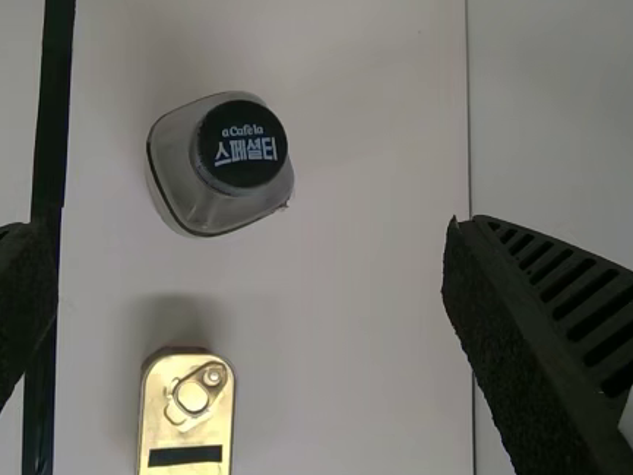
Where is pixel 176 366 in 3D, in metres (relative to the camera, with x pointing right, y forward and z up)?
(-0.082, 0.338, -0.075)

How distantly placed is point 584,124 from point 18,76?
0.358 m

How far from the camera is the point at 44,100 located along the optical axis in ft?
1.179

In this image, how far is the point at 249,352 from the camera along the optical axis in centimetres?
39.9

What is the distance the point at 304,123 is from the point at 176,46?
10.6cm

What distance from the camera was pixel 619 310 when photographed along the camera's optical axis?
0.085 m

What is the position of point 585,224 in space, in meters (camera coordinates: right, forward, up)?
(0.163, 0.354, 0.008)

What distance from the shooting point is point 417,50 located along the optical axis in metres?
0.450

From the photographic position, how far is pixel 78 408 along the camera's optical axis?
14.25 inches

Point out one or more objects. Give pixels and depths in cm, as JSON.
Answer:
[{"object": "bottle cap", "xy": [241, 145], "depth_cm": 23.5}]

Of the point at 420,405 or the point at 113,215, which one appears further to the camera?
the point at 420,405

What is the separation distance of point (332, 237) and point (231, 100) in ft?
0.651

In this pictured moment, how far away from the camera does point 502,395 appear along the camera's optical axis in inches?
3.58

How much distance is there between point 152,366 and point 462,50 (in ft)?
1.107

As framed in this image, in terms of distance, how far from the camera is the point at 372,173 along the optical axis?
0.433 meters

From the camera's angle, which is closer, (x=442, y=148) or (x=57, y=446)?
(x=57, y=446)

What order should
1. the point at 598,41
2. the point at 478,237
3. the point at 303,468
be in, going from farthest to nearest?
1. the point at 303,468
2. the point at 598,41
3. the point at 478,237

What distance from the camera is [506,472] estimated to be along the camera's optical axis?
428mm
